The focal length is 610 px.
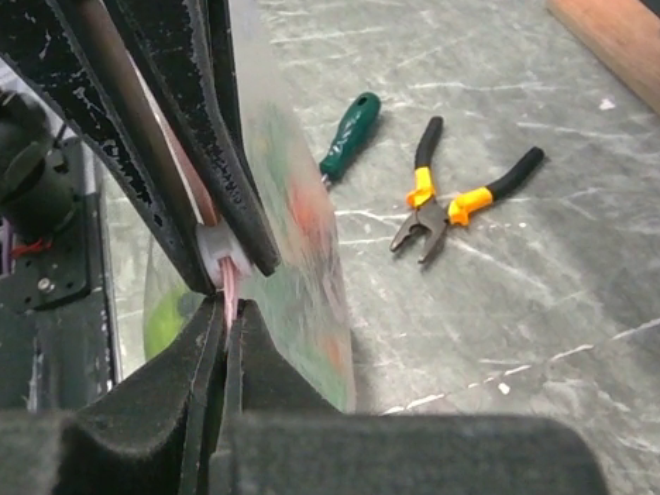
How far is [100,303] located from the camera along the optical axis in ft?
1.619

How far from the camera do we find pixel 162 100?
107mm

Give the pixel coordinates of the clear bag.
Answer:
(295,215)

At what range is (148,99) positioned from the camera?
0.110m

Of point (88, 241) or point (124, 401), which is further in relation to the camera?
point (88, 241)

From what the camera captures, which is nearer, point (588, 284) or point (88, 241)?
point (588, 284)

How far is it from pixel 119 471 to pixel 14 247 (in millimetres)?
562

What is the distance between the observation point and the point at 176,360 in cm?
9.8

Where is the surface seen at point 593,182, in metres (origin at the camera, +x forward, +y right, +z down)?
(0.481, 0.193, -0.049)

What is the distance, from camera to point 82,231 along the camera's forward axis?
0.531 m

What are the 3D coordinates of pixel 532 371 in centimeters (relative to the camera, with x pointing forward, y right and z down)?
(41.0, 12.7, 7.9)

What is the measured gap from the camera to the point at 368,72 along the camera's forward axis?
0.593 m

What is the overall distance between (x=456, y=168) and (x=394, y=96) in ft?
0.340

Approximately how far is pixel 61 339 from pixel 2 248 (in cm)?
12.3

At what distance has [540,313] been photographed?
16.95 inches

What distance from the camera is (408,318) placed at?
0.444 m

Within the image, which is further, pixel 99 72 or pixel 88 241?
pixel 88 241

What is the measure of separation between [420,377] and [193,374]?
0.342 m
